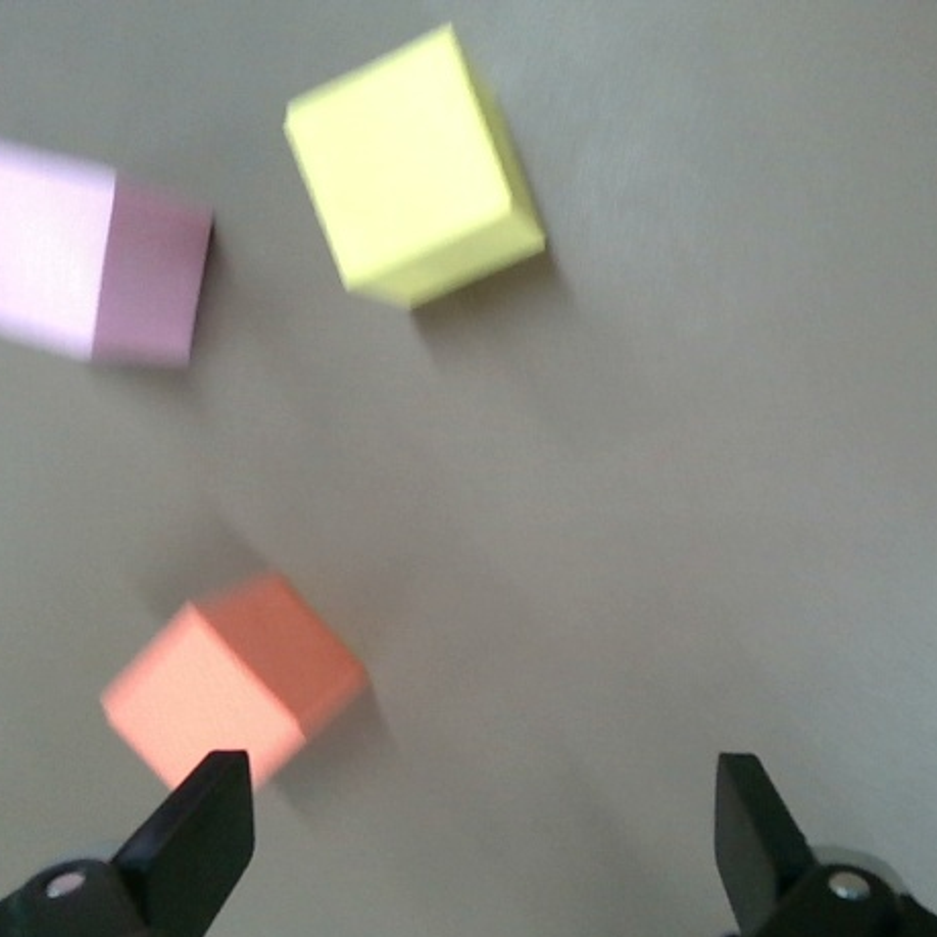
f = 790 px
Relative to the TCP, is the orange block at pixel <231, 684> off to the right? (yes/no)
=> no
Where in the image can you see a pink block?
=> <78, 252>
Can you see a yellow block? (yes/no)
=> yes
